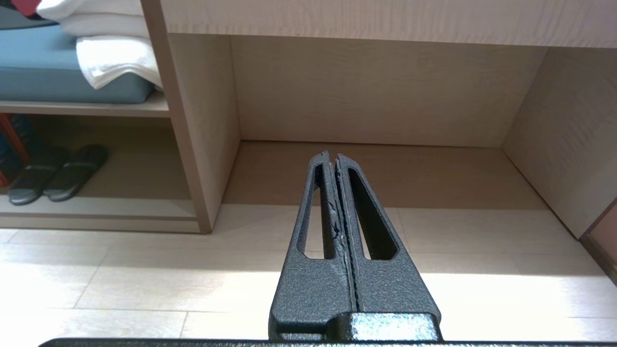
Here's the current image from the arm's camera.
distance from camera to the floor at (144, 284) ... 33.4 inches
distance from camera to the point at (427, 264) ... 36.5 inches
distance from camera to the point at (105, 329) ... 29.5 inches
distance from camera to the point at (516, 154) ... 50.5 inches
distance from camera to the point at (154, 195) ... 39.1 inches
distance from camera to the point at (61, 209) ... 36.9 inches
